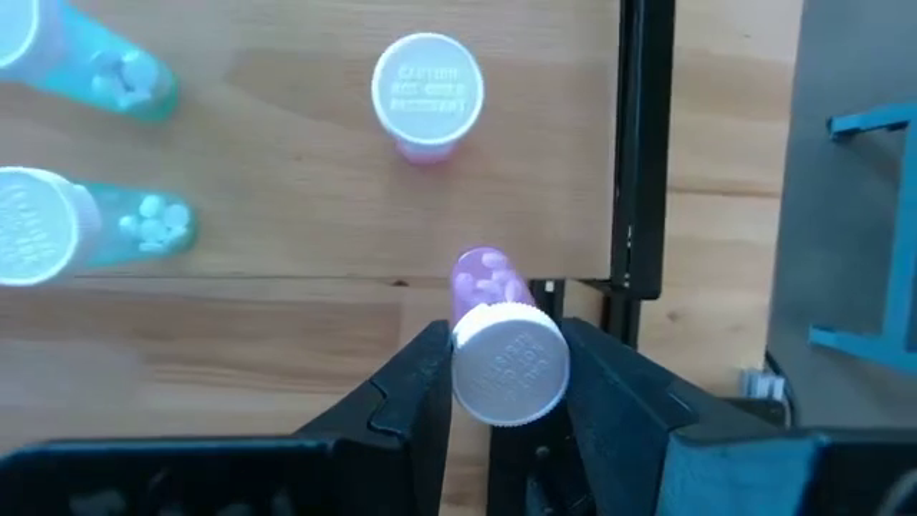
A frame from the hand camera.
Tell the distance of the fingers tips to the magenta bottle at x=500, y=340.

0.6 in

